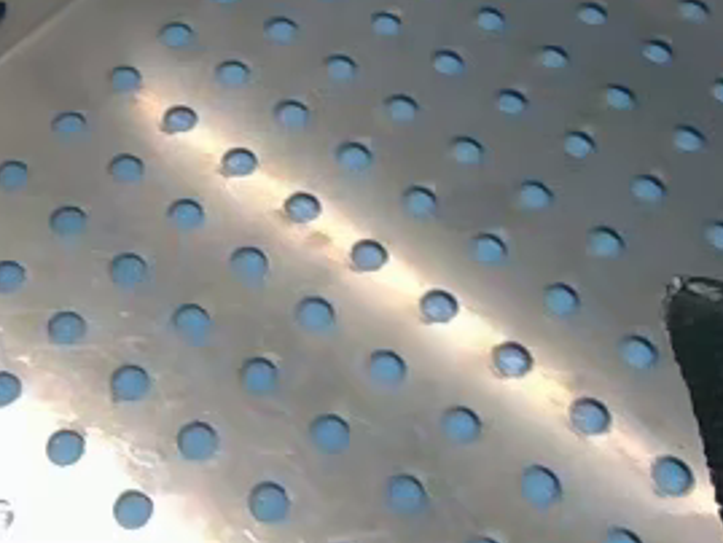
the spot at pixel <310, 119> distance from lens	25.6 centimetres.
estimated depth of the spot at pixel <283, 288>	23.5 centimetres.
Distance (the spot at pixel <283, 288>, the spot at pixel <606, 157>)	8.4 centimetres.
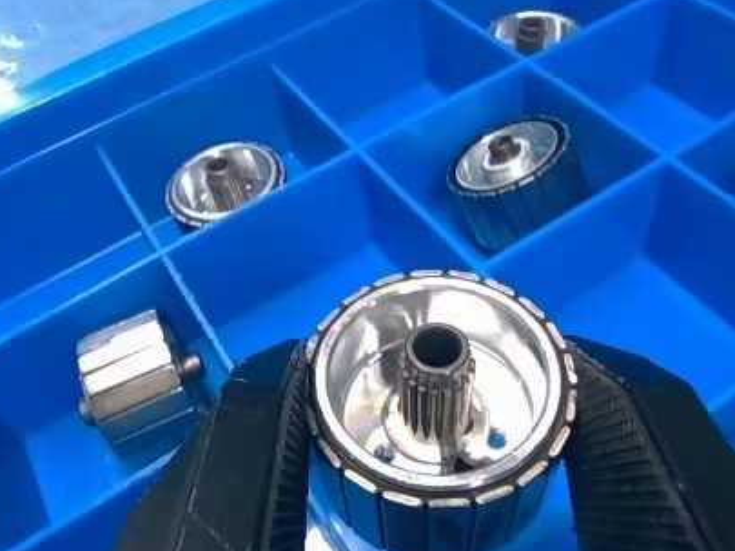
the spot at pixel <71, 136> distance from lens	17.0 centimetres.
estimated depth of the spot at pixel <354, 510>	9.0 centimetres.
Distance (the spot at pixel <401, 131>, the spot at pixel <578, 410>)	9.7 centimetres.
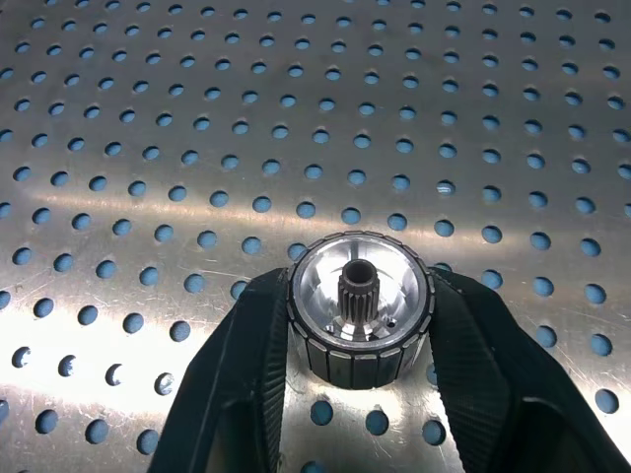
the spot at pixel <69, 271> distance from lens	14.9 centimetres.
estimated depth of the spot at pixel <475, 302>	7.5 centimetres.
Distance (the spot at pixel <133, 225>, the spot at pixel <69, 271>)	2.9 centimetres.
